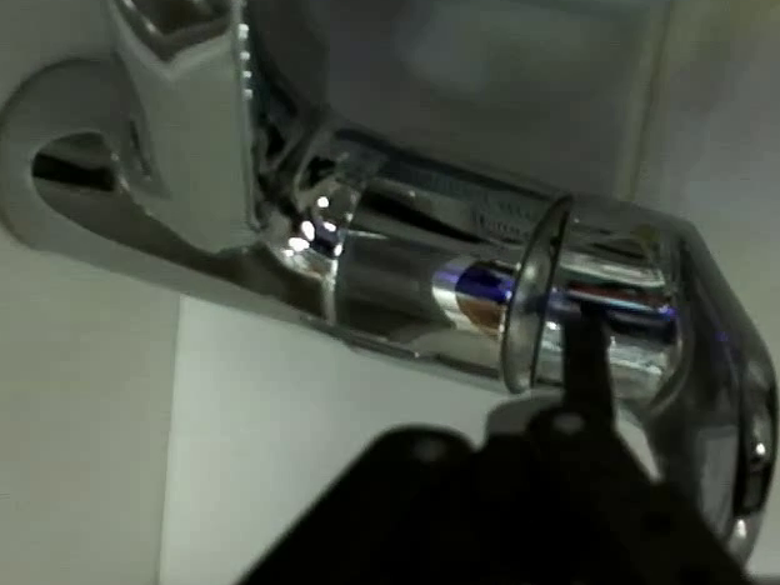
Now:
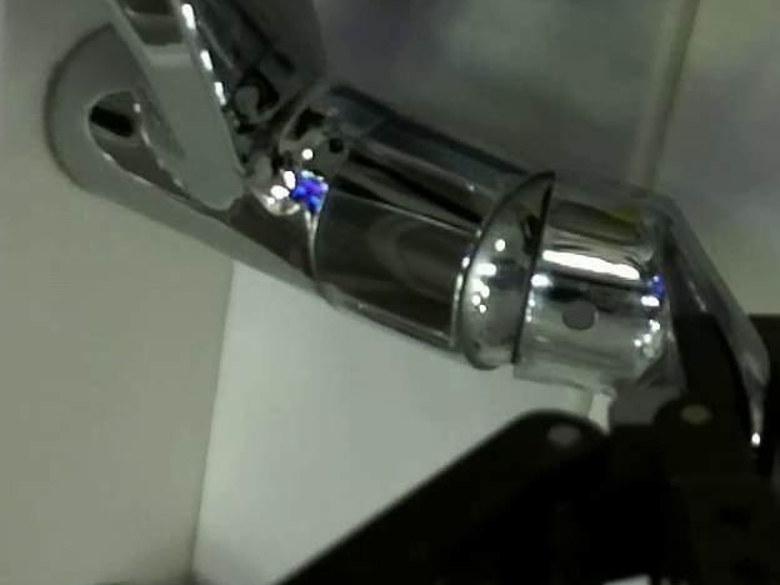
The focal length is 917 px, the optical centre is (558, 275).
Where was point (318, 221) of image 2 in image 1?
[337, 265]
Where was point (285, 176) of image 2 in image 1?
[304, 228]
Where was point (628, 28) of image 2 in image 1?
[604, 39]
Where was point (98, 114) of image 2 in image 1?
[51, 166]
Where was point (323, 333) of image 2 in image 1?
[288, 365]
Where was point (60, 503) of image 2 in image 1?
[21, 581]
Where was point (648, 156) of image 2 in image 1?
[631, 164]
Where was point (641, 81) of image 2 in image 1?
[621, 91]
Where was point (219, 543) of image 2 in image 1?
out of view
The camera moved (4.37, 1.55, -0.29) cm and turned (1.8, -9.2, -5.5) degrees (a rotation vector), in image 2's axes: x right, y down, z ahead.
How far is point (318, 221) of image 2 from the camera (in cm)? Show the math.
Same point in image 1: (337, 265)
Lens distortion: small
Corrected for the turn = (337, 265) rotated by (-1.8, 9.2, 5.5) degrees = (489, 280)
Parallax in x = 489 − 318 = 171 px
Pixels from centre = 489 − 558 = -69 px
Depth = (focal length × move right − pixels from centre × move ahead) ÷ parallax = (917 × 4.37 − (-69) × (-0.29)) ÷ 171 = (4007.29 − 20.01) ÷ 171 = 3987.28 ÷ 171 = 23.3 cm
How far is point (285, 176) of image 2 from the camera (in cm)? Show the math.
Same point in image 1: (304, 228)
Lens distortion: small
Corrected for the turn = (304, 228) rotated by (-1.8, 9.2, 5.5) degrees = (461, 241)
Parallax in x = 461 − 285 = 176 px
Pixels from centre = 461 − 558 = -97 px
Depth = (focal length × move right − pixels from centre × move ahead) ÷ parallax = (917 × 4.37 − (-97) × (-0.29)) ÷ 176 = (4007.29 − 28.13) ÷ 176 = 3979.16 ÷ 176 = 22.6 cm
